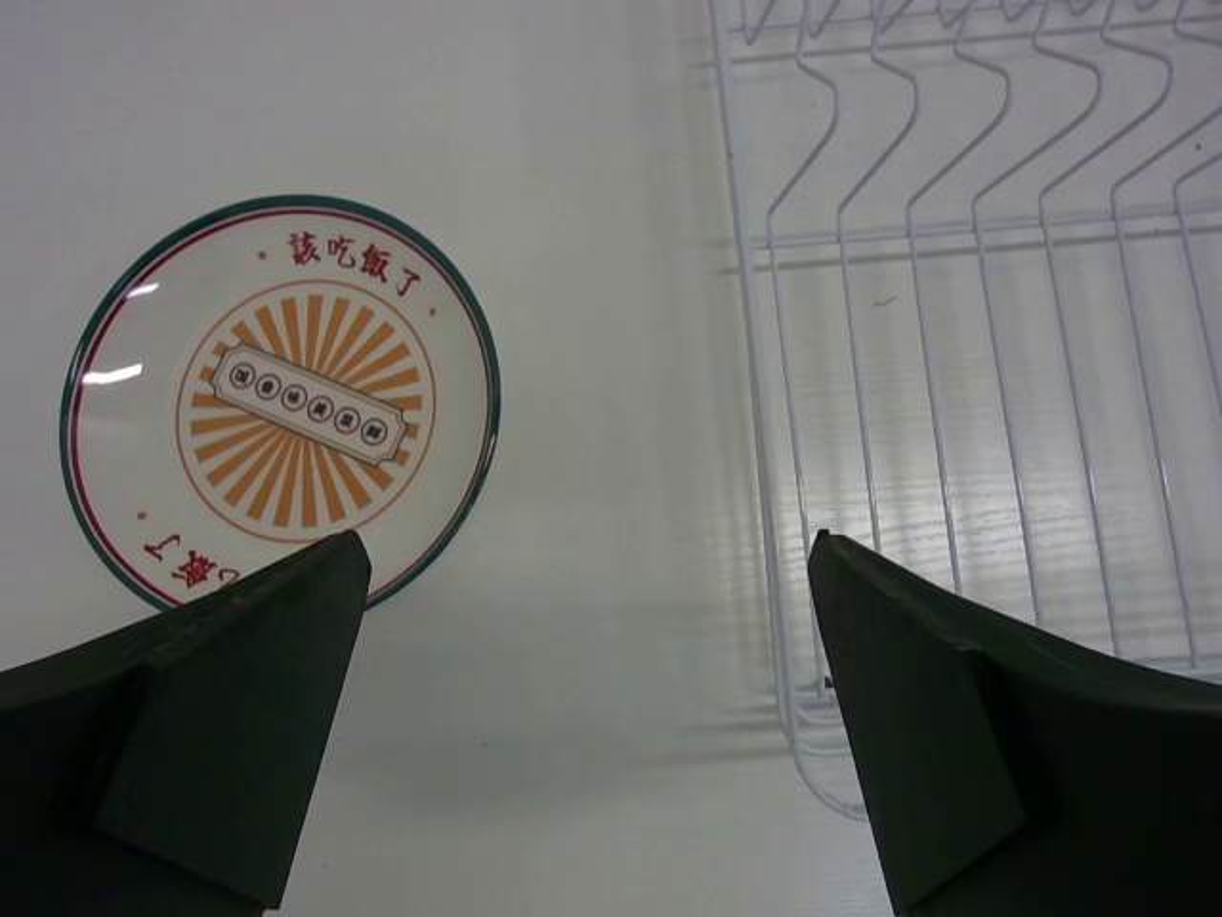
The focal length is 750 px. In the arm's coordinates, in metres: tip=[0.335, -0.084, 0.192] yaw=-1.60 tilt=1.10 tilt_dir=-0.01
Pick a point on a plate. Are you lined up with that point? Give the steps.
Plate: at (281, 383)
Going straight down, the gripper lands at: (616, 596)
Gap right in the picture ≈ -0.156 m
Gap up in the picture ≈ 0.099 m
Picture right, in the arm's axes = (cos(yaw), sin(yaw)) = (cos(-1.60), sin(-1.60)) = (-0.029, -1.000)
Picture up, in the arm's axes = (-sin(yaw), cos(yaw)) = (1.000, -0.029)
Move = gap right · picture right + gap up · picture up = -0.156 · (-0.029, -1.000) + 0.099 · (1.000, -0.029) = (0.104, 0.153) m
Target = tip + move = (0.335, -0.084) + (0.104, 0.153) = (0.439, 0.069) m
Distance to move = √(0.104² + 0.153²) = 0.185 m
Lined up (within 0.02 m)? 0.185 ≥ 0.02, so no
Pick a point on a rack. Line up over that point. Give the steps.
Rack: at (978, 182)
Going straight down, the gripper lands at: (616, 596)
Gap right in the picture ≈ 0.175 m
Gap up in the picture ≈ 0.192 m
Picture right, in the arm's axes = (cos(yaw), sin(yaw)) = (cos(-1.60), sin(-1.60)) = (-0.029, -1.000)
Picture up, in the arm's axes = (-sin(yaw), cos(yaw)) = (1.000, -0.029)
Move = gap right · picture right + gap up · picture up = 0.175 · (-0.029, -1.000) + 0.192 · (1.000, -0.029) = (0.187, -0.181) m
Target = tip + move = (0.335, -0.084) + (0.187, -0.181) = (0.522, -0.265) m
Distance to move = √(0.187² + (-0.181)²) = 0.260 m
Lined up before moving (within 0.02 m)? 0.260 ≥ 0.02, so no
